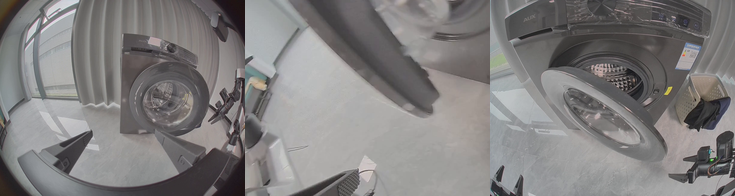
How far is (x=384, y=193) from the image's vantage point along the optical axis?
596 millimetres

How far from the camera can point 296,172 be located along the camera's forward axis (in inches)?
44.67

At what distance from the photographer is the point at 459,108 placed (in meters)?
0.515

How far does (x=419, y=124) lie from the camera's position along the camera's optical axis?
0.611 metres

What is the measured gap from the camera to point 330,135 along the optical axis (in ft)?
3.264

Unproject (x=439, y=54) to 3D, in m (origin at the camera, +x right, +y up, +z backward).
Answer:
(0.248, 0.159, -0.506)

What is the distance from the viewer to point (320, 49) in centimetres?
185.1

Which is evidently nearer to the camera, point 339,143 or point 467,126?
point 467,126

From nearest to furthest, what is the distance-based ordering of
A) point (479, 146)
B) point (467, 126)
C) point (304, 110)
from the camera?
point (479, 146) → point (467, 126) → point (304, 110)

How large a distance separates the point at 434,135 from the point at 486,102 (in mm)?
236

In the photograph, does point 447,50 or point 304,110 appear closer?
point 447,50

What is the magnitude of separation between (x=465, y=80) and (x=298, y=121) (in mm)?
1348

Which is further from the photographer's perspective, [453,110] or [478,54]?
[453,110]

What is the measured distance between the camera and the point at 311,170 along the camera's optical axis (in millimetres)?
1003

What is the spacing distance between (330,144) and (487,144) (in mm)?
842

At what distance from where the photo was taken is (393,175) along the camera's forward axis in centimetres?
60.0

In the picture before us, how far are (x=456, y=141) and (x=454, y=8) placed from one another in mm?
433

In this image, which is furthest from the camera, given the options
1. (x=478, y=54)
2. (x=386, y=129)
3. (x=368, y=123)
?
(x=368, y=123)

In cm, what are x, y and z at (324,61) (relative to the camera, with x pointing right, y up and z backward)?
(-42.6, 35.2, -158.3)

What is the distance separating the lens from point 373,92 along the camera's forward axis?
89.1 cm

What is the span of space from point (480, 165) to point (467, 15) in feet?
1.489

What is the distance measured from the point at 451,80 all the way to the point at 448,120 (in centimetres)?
17.9

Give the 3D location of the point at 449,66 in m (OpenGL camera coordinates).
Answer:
(0.305, 0.123, -0.536)
